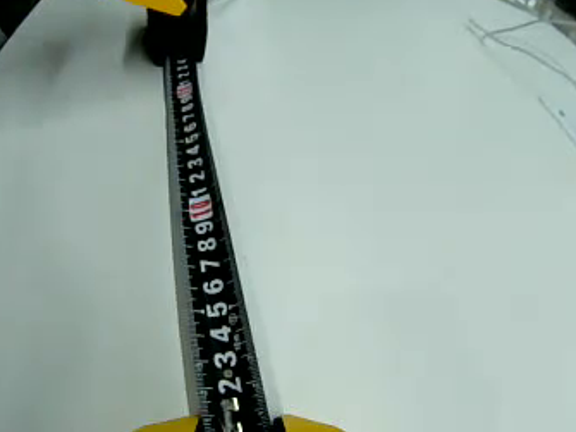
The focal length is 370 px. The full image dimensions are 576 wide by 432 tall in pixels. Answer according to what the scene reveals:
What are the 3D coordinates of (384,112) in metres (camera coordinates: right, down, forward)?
(0.065, -0.068, 0.229)

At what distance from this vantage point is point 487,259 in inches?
6.97

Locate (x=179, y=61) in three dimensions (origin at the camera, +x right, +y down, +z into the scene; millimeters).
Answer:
(-76, -115, 242)

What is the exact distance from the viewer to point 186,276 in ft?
0.486

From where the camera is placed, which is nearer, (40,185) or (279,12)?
(40,185)

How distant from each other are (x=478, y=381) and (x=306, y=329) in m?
0.087

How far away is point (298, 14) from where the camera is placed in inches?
12.04

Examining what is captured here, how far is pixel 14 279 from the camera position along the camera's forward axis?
0.133 meters

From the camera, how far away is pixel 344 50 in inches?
10.60

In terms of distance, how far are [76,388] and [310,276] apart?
0.110 metres

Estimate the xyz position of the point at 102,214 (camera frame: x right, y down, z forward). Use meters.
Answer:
(-0.089, -0.002, 0.159)

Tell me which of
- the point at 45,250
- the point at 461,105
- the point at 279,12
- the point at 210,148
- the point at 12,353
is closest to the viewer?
the point at 12,353

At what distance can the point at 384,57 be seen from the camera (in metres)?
0.272

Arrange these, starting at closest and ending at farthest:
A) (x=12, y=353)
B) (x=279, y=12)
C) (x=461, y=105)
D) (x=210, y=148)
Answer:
(x=12, y=353) → (x=210, y=148) → (x=461, y=105) → (x=279, y=12)

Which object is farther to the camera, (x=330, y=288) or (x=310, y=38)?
(x=310, y=38)

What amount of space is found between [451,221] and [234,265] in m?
0.120

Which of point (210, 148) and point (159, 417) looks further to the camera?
point (210, 148)

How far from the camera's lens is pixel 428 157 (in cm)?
21.2

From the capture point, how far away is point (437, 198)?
0.638 ft

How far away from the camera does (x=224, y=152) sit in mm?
191

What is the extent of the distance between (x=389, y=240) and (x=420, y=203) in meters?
0.033

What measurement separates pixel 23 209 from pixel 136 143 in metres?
0.073

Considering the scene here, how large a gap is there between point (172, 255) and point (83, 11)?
329 mm
